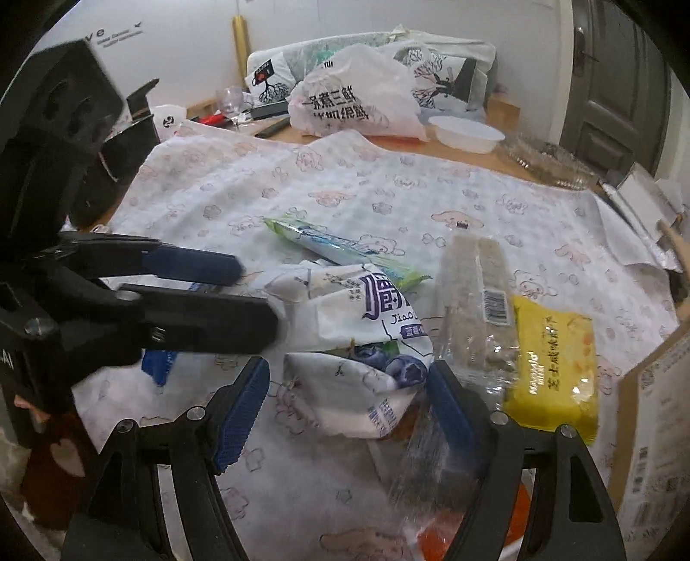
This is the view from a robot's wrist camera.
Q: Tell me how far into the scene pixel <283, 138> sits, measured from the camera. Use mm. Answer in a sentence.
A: Relative to the camera, pixel <283, 138> sits at a depth of 454 mm.
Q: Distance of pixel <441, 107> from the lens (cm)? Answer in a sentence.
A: Looking through the camera, pixel <441, 107> is about 106.1 cm away.
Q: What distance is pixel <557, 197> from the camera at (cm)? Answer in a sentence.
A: Relative to the camera, pixel <557, 197> sits at a depth of 27.0 cm.
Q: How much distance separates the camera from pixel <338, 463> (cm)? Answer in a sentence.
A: From the lens, pixel <338, 463> is about 11.3 cm away.
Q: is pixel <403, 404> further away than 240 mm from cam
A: No
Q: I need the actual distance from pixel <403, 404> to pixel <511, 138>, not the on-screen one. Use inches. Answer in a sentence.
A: Measured in 3D, the distance from pixel <403, 404> to pixel <511, 138> is 19.0 in.
